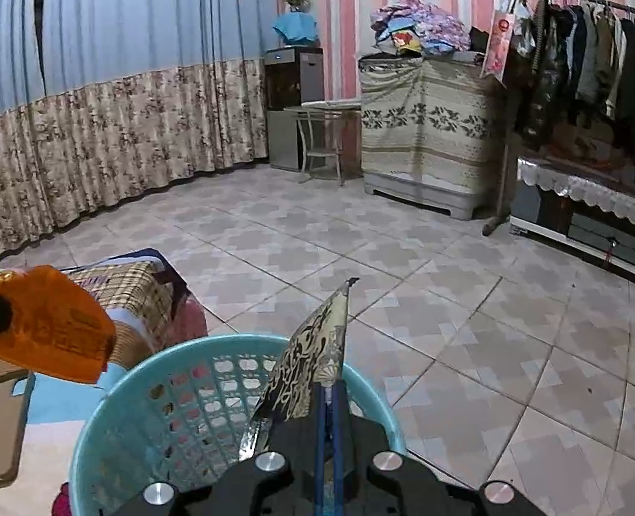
nearer to lens (the surface at (519,356) / the blue basket at pixel (103,428)) ... the blue basket at pixel (103,428)
distance camera to the surface at (49,252) ... 1.78 m
the dark printed packet z distance from camera ... 0.15 m
further back: the surface at (498,59) or the surface at (308,79) ... the surface at (308,79)
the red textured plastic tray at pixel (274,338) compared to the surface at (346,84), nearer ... not in this picture
